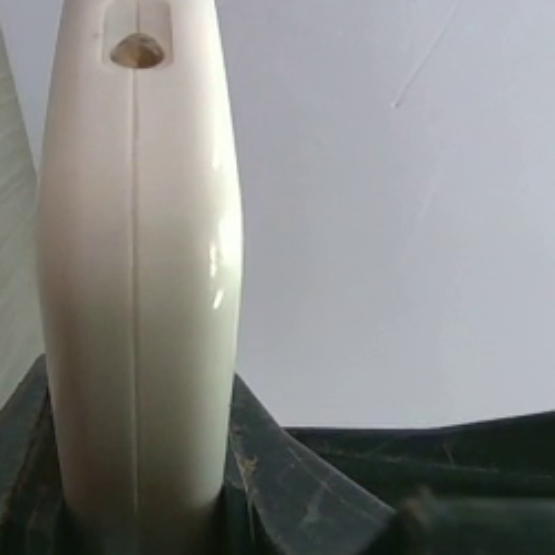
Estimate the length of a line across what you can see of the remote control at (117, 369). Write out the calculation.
True span ≈ 1.7 cm
Edges: (47, 369), (233, 369)
Apparent span = 233 - 47 = 186 px
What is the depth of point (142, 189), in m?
0.073
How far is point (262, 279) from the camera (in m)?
0.773
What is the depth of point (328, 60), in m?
0.715
